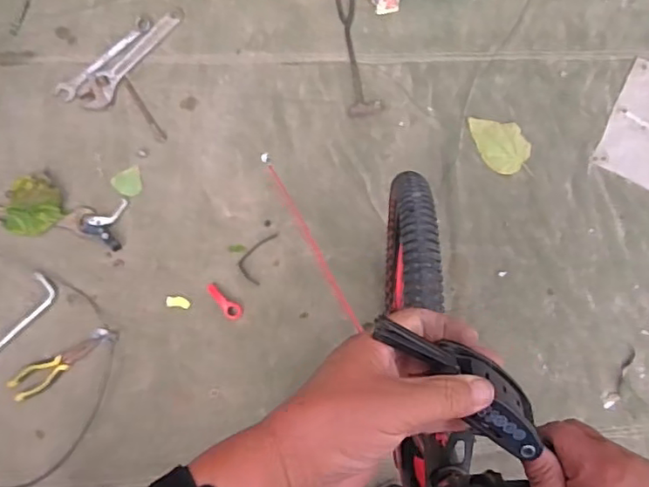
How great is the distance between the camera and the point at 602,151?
51.34 inches

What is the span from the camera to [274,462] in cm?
29.4

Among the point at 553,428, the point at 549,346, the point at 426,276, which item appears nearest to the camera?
the point at 553,428

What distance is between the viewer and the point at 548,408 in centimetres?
111.1

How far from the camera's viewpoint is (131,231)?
1.257 metres

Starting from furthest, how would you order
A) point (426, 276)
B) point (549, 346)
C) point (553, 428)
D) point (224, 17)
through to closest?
point (224, 17)
point (549, 346)
point (426, 276)
point (553, 428)

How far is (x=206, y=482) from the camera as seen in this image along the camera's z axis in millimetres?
291

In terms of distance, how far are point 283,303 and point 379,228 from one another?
261mm

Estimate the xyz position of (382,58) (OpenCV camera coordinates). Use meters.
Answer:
(0.138, -0.418, 1.289)

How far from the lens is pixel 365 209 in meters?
1.246

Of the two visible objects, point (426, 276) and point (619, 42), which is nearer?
point (426, 276)

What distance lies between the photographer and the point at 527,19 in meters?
1.281

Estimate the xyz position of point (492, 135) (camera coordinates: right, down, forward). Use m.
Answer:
(0.381, -0.243, 1.241)

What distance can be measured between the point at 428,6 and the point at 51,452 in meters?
1.234

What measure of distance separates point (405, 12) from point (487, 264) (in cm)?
60.8

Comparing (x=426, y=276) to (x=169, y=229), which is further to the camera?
(x=169, y=229)

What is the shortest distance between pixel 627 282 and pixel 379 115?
67.6 cm

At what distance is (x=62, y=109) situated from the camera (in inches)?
50.88

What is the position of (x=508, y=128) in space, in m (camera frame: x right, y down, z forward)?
(0.421, -0.260, 1.243)

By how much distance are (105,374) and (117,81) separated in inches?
24.01

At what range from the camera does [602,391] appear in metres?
1.134

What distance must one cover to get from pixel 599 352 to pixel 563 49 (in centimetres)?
71.3
